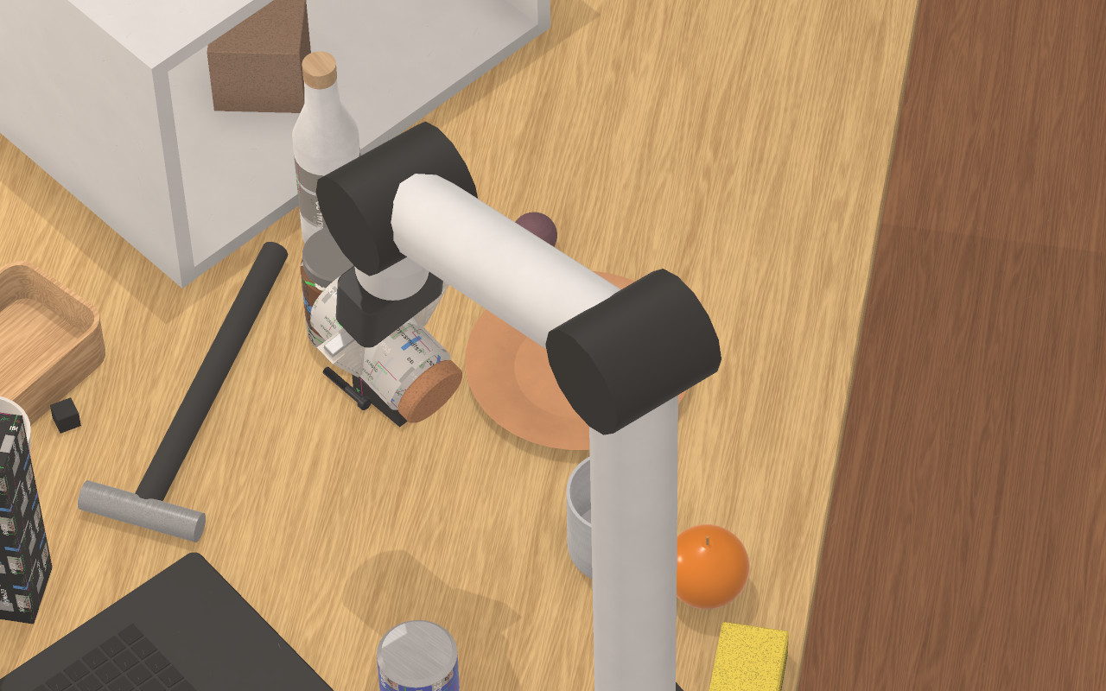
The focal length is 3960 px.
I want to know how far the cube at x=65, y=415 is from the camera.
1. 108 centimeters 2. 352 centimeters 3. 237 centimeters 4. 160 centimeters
2
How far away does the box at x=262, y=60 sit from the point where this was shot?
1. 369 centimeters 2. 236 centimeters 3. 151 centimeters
1
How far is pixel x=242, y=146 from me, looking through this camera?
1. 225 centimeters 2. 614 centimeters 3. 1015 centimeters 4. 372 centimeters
4
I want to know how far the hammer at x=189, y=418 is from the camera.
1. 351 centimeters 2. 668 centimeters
1
